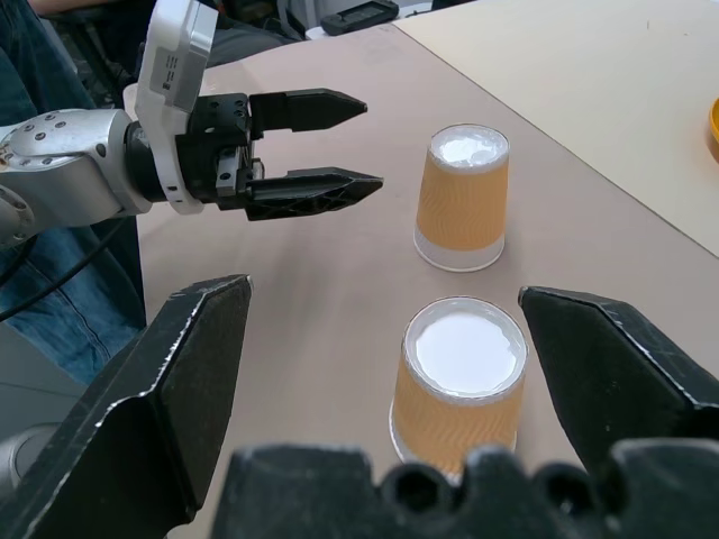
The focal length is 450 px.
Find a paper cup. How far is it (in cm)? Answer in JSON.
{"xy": [463, 195], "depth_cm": 28.5}
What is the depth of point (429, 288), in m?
0.32
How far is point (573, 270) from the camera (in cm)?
31.9
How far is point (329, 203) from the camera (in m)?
0.26
